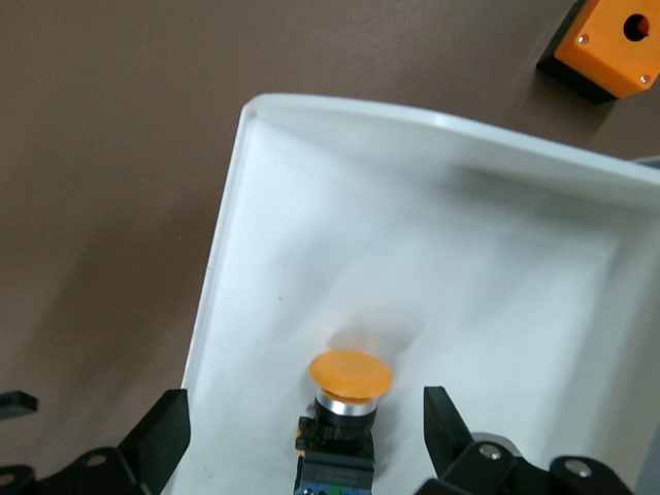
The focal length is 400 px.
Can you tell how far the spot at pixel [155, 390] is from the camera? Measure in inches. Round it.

17

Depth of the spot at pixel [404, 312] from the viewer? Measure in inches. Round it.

8

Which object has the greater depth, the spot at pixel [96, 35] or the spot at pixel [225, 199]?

spot at pixel [96, 35]

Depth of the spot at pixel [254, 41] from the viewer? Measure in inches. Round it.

15

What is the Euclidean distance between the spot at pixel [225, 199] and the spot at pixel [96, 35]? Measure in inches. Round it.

13

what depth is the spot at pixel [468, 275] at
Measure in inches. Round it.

8

